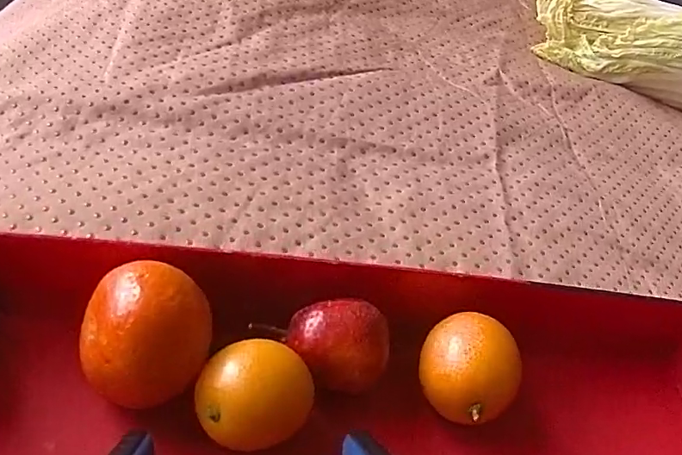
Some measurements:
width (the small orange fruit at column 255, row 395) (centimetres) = 3
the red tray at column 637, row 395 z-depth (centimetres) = 21
